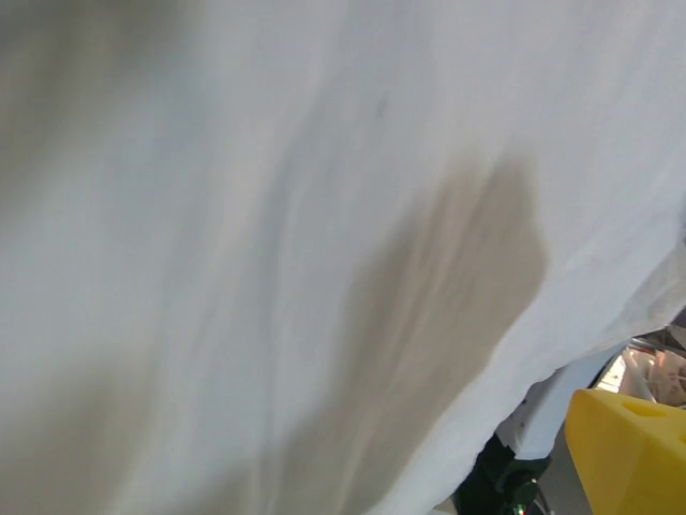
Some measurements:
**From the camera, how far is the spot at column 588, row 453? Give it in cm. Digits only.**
8.5

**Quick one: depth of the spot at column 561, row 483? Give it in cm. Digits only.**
66.8

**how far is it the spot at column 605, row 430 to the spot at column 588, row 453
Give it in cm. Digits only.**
0.9

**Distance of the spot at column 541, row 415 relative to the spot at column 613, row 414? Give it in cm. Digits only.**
46.8

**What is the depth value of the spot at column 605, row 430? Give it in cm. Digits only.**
8.0

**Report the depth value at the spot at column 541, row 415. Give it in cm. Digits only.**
48.3

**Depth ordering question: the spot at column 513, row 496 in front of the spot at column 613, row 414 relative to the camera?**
No

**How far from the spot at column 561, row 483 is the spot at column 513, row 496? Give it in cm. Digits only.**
21.0

